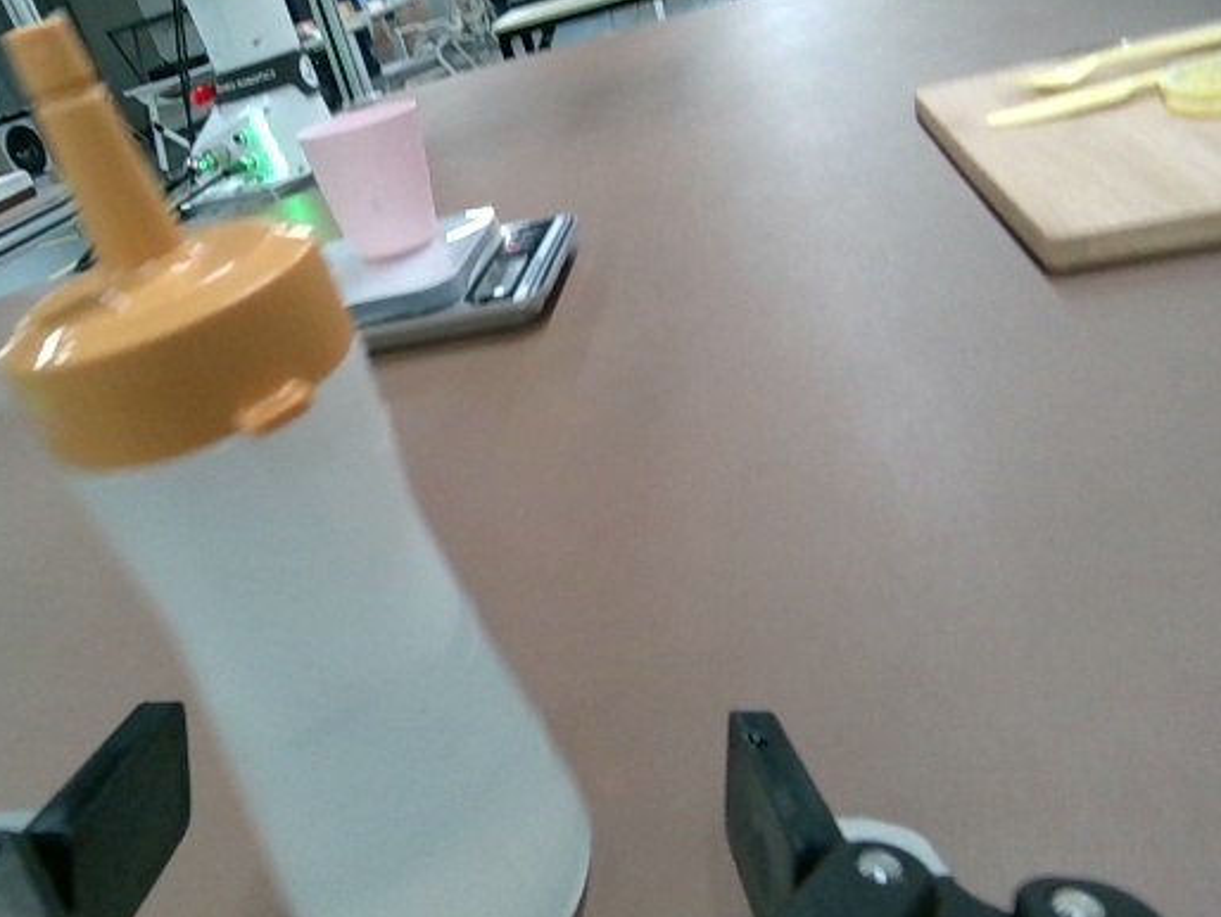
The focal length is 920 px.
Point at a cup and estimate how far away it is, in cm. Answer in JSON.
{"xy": [364, 153], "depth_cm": 53.9}
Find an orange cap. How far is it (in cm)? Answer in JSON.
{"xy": [195, 340], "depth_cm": 12.4}
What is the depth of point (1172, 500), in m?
0.26
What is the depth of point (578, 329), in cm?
49.6
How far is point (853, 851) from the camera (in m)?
0.11
